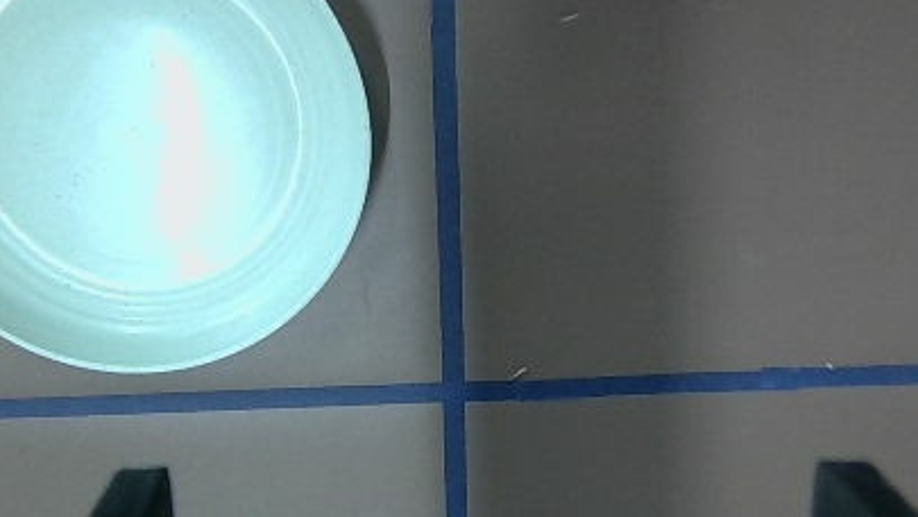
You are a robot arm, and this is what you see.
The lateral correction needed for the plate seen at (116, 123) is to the left.
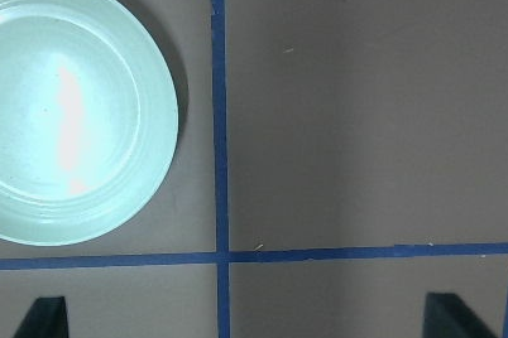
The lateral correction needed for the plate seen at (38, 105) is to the left.
